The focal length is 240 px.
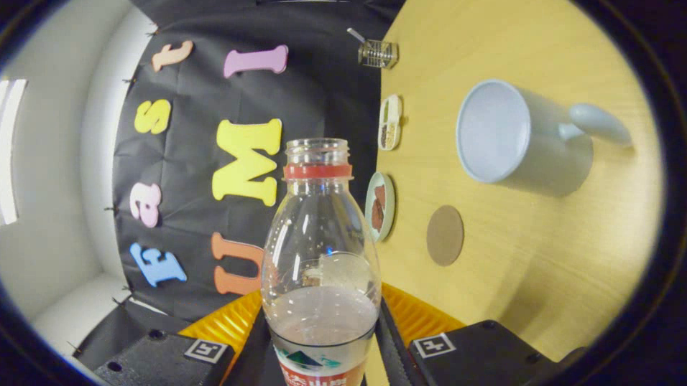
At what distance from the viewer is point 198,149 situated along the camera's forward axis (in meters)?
0.824

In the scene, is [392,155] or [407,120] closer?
[407,120]

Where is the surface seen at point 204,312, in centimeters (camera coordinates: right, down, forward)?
(-68.0, 69.9, 88.5)

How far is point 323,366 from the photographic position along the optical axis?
0.282ft

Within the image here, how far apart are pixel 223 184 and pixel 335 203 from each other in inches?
34.60

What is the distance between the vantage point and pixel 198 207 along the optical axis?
84.8 centimetres

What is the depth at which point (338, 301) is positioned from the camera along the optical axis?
0.288 ft

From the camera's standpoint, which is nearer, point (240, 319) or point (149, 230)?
point (240, 319)

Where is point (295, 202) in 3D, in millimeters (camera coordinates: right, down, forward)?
(-20, 5, 96)

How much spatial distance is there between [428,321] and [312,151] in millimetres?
102

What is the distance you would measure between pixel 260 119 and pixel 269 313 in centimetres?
86.3

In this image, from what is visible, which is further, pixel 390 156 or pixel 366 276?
pixel 390 156

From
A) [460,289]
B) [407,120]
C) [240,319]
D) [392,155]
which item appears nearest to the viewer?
[240,319]

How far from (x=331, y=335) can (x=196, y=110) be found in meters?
1.058

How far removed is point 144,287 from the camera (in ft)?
2.890

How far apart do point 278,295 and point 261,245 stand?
33.03 inches

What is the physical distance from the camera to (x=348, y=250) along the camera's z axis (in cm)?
9.3

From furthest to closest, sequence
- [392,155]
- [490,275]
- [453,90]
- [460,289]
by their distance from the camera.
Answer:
[392,155], [453,90], [460,289], [490,275]

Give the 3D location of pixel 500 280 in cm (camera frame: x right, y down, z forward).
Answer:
(17.2, 10.6, 19.4)

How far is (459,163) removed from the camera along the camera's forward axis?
313mm

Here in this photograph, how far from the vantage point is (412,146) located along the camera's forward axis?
20.05 inches

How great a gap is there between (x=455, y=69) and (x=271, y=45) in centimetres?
82.6

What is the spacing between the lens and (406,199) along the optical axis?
52.2 centimetres
